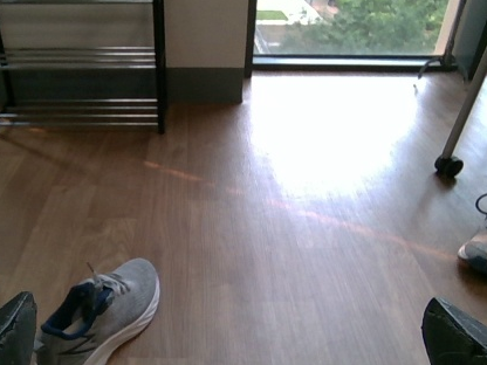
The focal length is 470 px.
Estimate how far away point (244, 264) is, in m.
0.87
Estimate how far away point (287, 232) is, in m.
0.95
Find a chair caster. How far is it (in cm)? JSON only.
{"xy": [447, 166], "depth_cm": 112.8}
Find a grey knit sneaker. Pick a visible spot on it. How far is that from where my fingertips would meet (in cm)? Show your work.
Where the fingertips would meet: pixel (229, 309), depth ≈ 10.0 cm
Grey knit sneaker: pixel (104, 310), depth ≈ 67.4 cm
Forward = object depth - fingertip depth = 67.4 - 10.0 = 57.4 cm
Right of the fingertips ≈ -13.5 cm
Down from the fingertips ≈ 13.1 cm
Distance = √(forward² + right² + down²) = √(57.4² + (-13.5)² + 13.1²) = 60.4 cm
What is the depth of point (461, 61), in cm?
181.0
